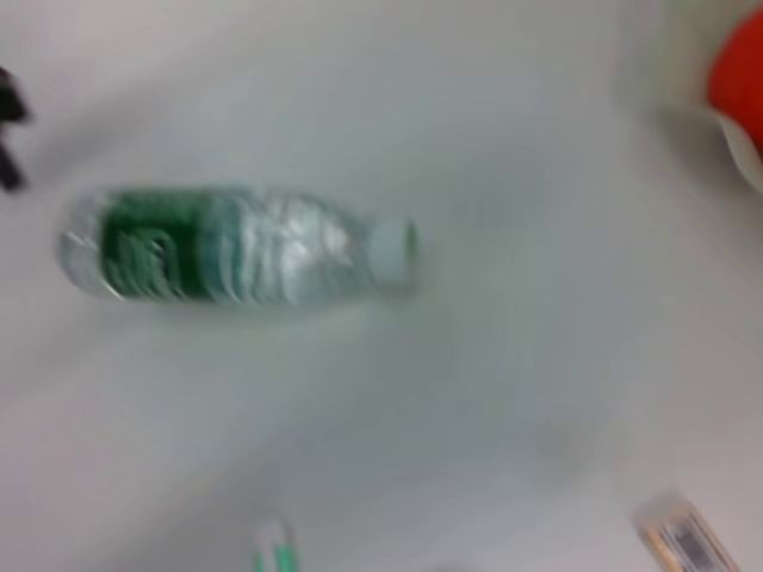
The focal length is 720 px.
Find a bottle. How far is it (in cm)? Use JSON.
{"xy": [237, 247], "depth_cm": 34.6}
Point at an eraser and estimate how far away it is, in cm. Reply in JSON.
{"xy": [686, 542], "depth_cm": 28.6}
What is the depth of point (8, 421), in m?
0.387
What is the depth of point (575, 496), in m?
0.303
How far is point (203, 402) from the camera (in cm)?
36.6
